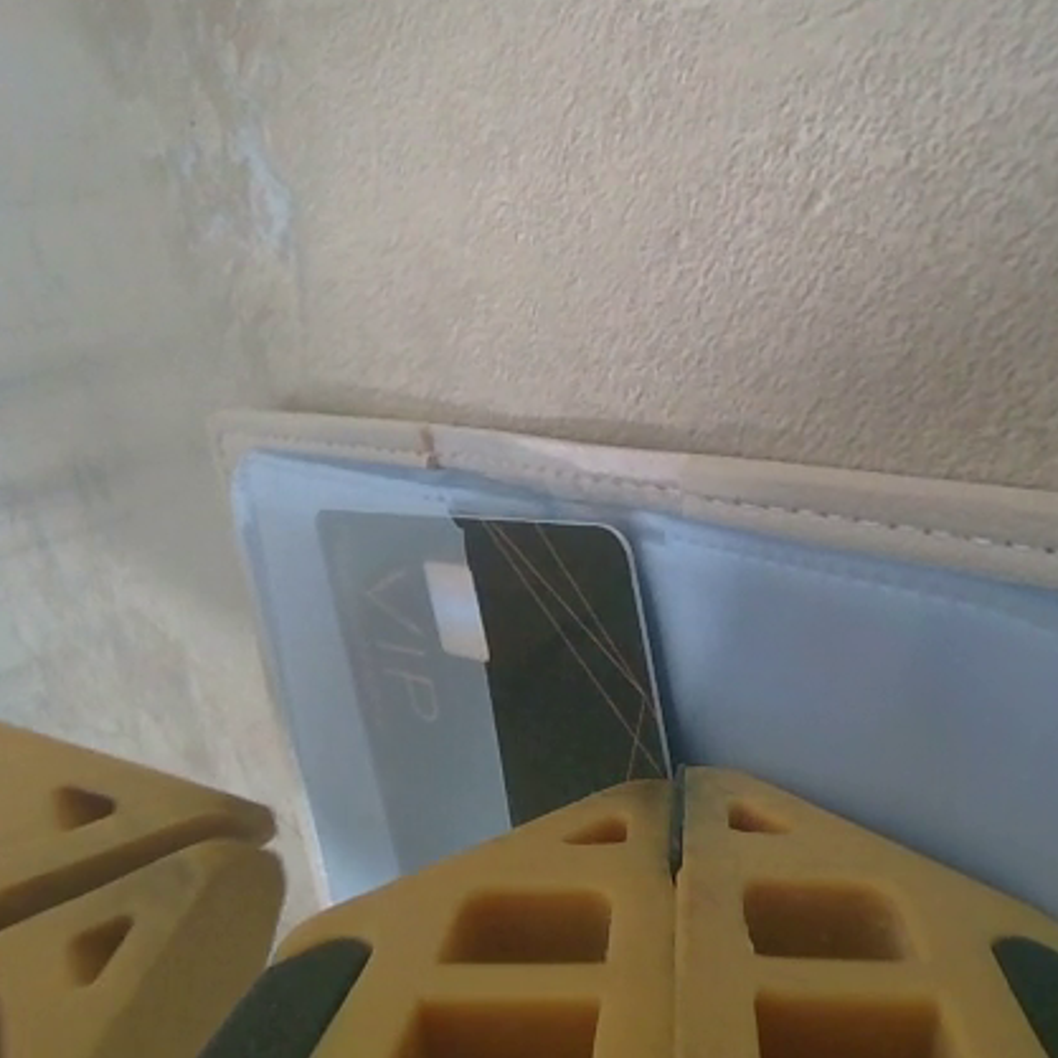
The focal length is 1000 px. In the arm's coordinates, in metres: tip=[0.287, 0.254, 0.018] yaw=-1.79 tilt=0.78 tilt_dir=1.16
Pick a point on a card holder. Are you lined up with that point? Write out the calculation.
Card holder: at (937, 724)
Where the gripper would land if lowered vertically: (736, 788)
Offset right in the image ~ 0.023 m
Offset up in the image ~ 0.021 m
Image right, in the arm's axes = (cos(yaw), sin(yaw)) = (cos(-1.79), sin(-1.79)) = (-0.217, -0.976)
Image up, in the arm's axes = (-sin(yaw), cos(yaw)) = (0.976, -0.217)
Move = offset right * image right + offset up * image up = 0.023 * (-0.217, -0.976) + 0.021 * (0.976, -0.217) = (0.016, -0.027) m
New position = tip + move = (0.287, 0.254) + (0.016, -0.027) = (0.303, 0.227) m
Length of the move = sqrt(0.016**2 + (-0.027)**2) = 0.031 m
Lined up (within 0.02 m)? 0.031 >= 0.02, so no
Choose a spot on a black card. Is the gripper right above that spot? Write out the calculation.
Black card: at (556, 648)
Where the gripper would land if lowered vertically: (736, 788)
Offset right in the image ~ -0.019 m
Offset up in the image ~ 0.012 m
Image right, in the arm's axes = (cos(yaw), sin(yaw)) = (cos(-1.79), sin(-1.79)) = (-0.217, -0.976)
Image up, in the arm's axes = (-sin(yaw), cos(yaw)) = (0.976, -0.217)
Move = offset right * image right + offset up * image up = -0.019 * (-0.217, -0.976) + 0.012 * (0.976, -0.217) = (0.016, 0.016) m
New position = tip + move = (0.287, 0.254) + (0.016, 0.016) = (0.303, 0.270) m
Length of the move = sqrt(0.016**2 + 0.016**2) = 0.023 m
Lined up (within 0.02 m)? 0.023 >= 0.02, so no
